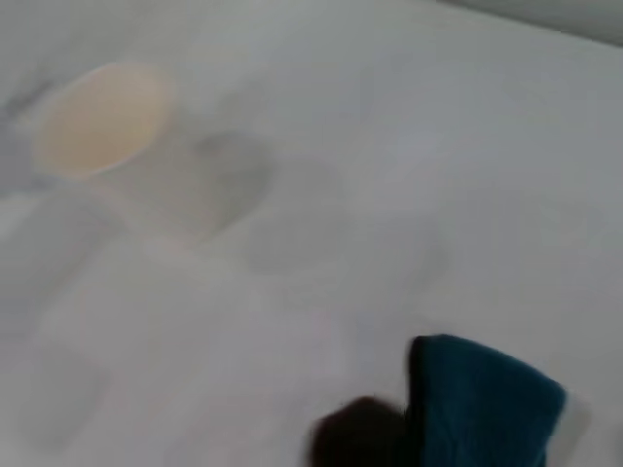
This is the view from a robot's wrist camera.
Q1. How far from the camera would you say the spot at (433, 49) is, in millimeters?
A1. 391mm.

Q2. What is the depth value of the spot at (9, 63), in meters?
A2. 0.461m.

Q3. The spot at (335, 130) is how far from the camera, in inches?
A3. 14.5in.

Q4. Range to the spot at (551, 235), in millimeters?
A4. 308mm.

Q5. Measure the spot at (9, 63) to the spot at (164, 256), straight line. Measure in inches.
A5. 9.5in.

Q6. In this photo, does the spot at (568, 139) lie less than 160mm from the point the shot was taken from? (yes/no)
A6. No.

